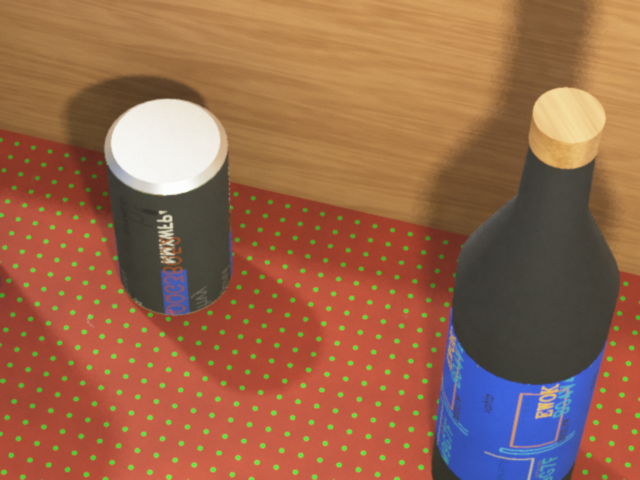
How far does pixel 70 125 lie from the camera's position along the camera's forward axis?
1.119 m

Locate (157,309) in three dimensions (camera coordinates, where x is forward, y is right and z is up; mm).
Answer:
(1054, -93, -40)

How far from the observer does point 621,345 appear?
1054 millimetres

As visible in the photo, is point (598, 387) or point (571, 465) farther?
point (598, 387)

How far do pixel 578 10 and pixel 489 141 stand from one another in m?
0.121

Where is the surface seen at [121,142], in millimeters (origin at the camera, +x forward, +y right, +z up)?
(980, -106, 52)

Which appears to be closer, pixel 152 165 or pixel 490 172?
pixel 152 165

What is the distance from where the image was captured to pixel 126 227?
1.003m

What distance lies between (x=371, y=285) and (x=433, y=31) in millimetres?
177

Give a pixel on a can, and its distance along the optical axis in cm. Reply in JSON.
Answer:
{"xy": [170, 205], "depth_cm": 97.3}

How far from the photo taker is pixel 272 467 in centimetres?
100.3

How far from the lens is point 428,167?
105.7cm

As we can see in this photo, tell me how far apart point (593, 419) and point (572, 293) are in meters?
0.221

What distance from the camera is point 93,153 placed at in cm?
113.1

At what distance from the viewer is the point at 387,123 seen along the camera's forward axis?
1036 millimetres

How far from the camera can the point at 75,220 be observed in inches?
43.33

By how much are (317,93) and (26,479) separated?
267mm

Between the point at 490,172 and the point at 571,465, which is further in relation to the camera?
the point at 490,172
